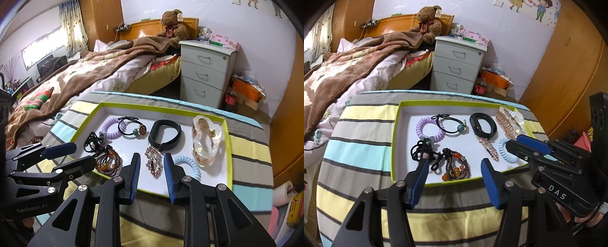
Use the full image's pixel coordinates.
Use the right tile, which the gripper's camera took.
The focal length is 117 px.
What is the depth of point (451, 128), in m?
0.226
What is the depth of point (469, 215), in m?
0.134
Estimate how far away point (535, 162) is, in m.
0.101
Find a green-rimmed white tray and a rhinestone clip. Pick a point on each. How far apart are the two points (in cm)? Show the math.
Green-rimmed white tray: pixel (396, 133), depth ~ 16.7 cm
Rhinestone clip: pixel (489, 148), depth ~ 21.1 cm
Difference in the image plane ~ 15.9 cm
Depth difference = 21.1 - 16.7 = 4.4 cm
Straight-line distance = sqrt(difference in the image plane**2 + depth difference**2) = sqrt(15.9**2 + 4.4**2) = 16.5 cm
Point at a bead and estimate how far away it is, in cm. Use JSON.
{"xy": [454, 126], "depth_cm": 23.1}
